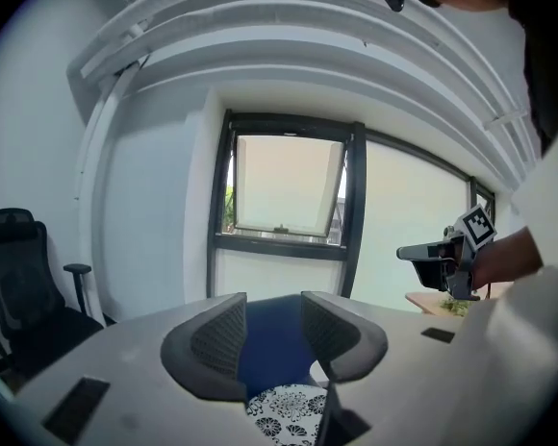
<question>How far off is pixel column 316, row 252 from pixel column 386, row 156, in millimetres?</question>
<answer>889</answer>
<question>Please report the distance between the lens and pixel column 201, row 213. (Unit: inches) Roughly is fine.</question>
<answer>28</answer>
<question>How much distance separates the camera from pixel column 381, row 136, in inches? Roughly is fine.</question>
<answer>33</answer>
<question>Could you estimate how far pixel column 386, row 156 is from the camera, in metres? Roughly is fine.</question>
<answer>0.90</answer>
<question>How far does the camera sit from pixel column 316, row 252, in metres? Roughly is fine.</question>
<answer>0.87</answer>
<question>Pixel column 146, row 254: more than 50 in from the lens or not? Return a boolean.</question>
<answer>false</answer>
